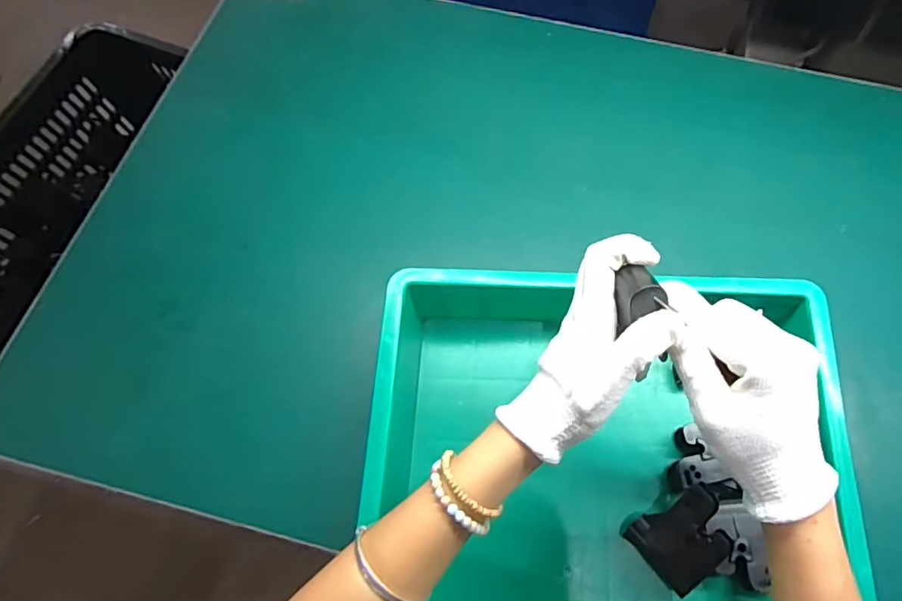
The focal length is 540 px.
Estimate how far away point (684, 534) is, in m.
0.396
